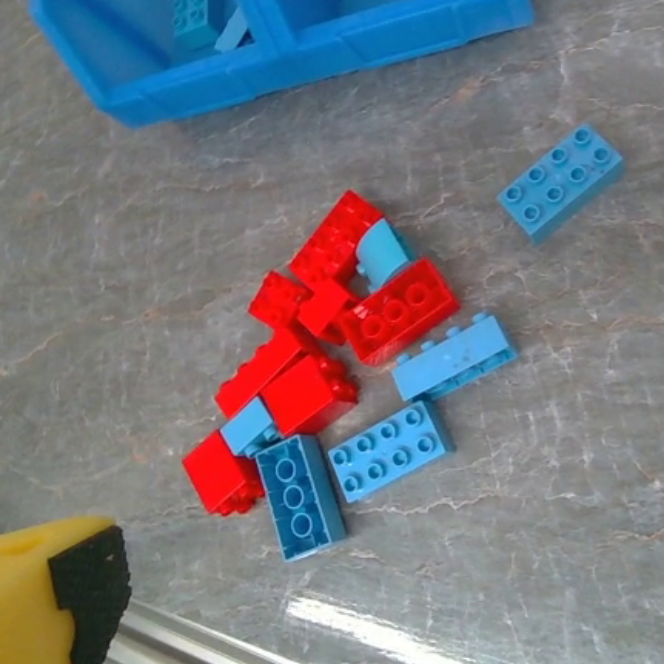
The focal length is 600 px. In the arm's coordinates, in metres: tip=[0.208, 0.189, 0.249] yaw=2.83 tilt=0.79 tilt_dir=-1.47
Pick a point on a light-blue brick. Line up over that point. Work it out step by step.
Light-blue brick: pixel (472, 352)
Spot straight below the gripper: (596, 493)
Error right in the picture ≈ -0.053 m
Error up in the picture ≈ 0.071 m
Picture right, in the arm's axes = (cos(yaw), sin(yaw)) = (cos(2.83), sin(2.83)) = (-0.952, 0.307)
Picture up, in the arm's axes = (-sin(yaw), cos(yaw)) = (-0.307, -0.952)
Move = error right · picture right + error up · picture up = -0.053 · (-0.952, 0.307) + 0.071 · (-0.307, -0.952) = (0.029, -0.084) m
New position = tip + move = (0.208, 0.189) + (0.029, -0.084) = (0.237, 0.105) m
Length of the move = √(0.029² + (-0.084)²) = 0.089 m
Lined up to begin with (within 0.02 m)? 0.089 ≥ 0.02, so no
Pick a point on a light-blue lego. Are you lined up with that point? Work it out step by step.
Light-blue lego: pixel (581, 167)
Spot straight below the gripper: (596, 493)
Error right in the picture ≈ 0.008 m, after correcting for the viewing angle (in raw pixels, the point is left of the landing spot)
Error up in the picture ≈ 0.168 m
Picture right, in the arm's axes = (cos(yaw), sin(yaw)) = (cos(2.83), sin(2.83)) = (-0.952, 0.307)
Picture up, in the arm's axes = (-sin(yaw), cos(yaw)) = (-0.307, -0.952)
Move = error right · picture right + error up · picture up = 0.008 · (-0.952, 0.307) + 0.168 · (-0.307, -0.952) = (-0.059, -0.157) m
New position = tip + move = (0.208, 0.189) + (-0.059, -0.157) = (0.149, 0.032) m
Length of the move = √((-0.059)² + (-0.157)²) = 0.168 m
Lined up (within 0.02 m)? 0.168 ≥ 0.02, so no
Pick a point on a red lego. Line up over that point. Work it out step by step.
Red lego: pixel (418, 299)
Spot straight below the gripper: (596, 493)
Error right in the picture ≈ -0.089 m
Error up in the picture ≈ 0.106 m
Picture right, in the arm's axes = (cos(yaw), sin(yaw)) = (cos(2.83), sin(2.83)) = (-0.952, 0.307)
Picture up, in the arm's axes = (-sin(yaw), cos(yaw)) = (-0.307, -0.952)
Move = error right · picture right + error up · picture up = -0.089 · (-0.952, 0.307) + 0.106 · (-0.307, -0.952) = (0.052, -0.128) m
New position = tip + move = (0.208, 0.189) + (0.052, -0.128) = (0.260, 0.061) m
Length of the move = √(0.052² + (-0.128)²) = 0.138 m
Lined up to begin with (within 0.02 m)? 0.138 ≥ 0.02, so no
